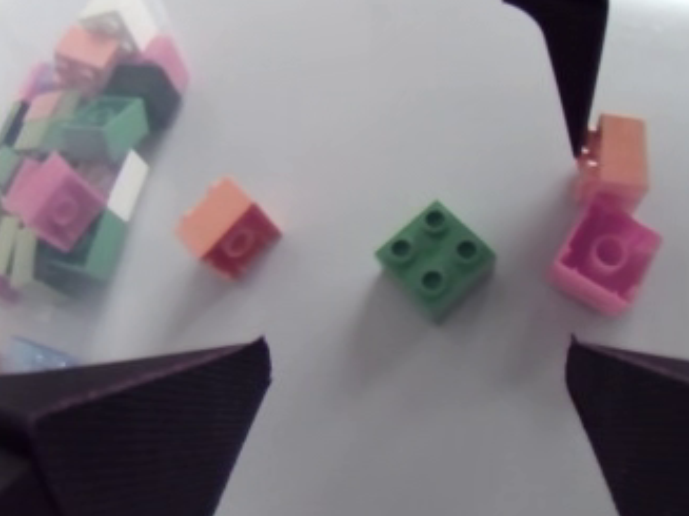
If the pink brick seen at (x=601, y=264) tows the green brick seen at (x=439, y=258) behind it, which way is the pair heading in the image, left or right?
Right.

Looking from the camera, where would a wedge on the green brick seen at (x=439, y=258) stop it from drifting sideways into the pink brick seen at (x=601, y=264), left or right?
Right.

